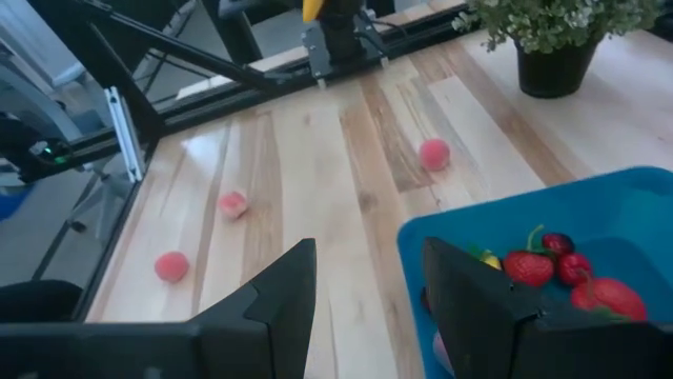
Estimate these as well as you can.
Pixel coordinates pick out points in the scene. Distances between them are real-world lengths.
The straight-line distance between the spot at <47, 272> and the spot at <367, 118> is 214.4 cm.
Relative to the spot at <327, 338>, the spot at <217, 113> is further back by 31.6 cm.
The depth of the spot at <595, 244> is 26.9 cm.
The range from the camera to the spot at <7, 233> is 219.2 cm.
